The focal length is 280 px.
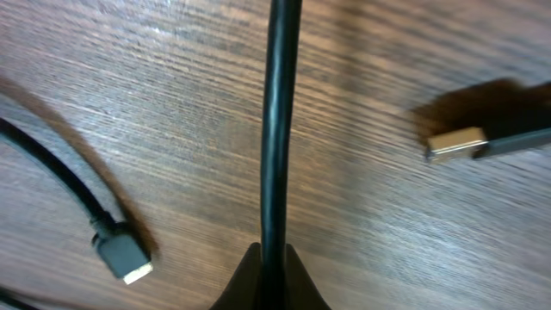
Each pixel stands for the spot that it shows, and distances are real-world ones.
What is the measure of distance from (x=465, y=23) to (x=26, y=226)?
185 mm

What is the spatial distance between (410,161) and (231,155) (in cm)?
5.8

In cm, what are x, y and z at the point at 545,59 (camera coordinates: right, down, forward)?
(6.9, -2.4, 7.0)

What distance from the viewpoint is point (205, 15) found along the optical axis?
7.6 centimetres

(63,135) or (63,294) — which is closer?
(63,135)

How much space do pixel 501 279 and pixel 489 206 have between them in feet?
0.120

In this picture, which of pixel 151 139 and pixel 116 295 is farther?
pixel 116 295

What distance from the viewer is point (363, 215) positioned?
10.0 cm

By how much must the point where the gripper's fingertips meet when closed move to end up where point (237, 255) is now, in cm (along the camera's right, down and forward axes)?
(-1.5, 0.8, 2.3)

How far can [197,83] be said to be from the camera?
85mm

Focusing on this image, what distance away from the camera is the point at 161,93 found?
3.46 inches

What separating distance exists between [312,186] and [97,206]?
0.272ft

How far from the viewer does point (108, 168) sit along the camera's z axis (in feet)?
0.345

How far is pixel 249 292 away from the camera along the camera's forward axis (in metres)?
0.062

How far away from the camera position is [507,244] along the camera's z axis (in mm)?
97

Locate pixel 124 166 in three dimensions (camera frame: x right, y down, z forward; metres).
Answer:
(-0.055, 0.005, 0.104)

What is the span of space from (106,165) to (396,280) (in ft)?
0.402

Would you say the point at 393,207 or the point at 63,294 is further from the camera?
the point at 63,294

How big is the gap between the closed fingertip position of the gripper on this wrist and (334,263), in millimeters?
32

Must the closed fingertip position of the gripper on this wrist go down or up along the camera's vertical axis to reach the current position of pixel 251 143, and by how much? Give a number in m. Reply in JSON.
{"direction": "up", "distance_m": 0.038}

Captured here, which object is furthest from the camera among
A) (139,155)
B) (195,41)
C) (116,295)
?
(116,295)

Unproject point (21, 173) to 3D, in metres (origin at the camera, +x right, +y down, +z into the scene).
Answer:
(-0.102, 0.008, 0.113)

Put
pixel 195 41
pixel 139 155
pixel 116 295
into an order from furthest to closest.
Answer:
pixel 116 295
pixel 139 155
pixel 195 41

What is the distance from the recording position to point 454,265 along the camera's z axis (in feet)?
0.344

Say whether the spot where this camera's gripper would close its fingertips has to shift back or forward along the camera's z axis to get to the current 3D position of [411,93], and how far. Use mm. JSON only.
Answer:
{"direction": "back", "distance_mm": 17}

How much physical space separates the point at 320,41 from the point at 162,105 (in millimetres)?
53

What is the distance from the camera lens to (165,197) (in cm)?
10.8
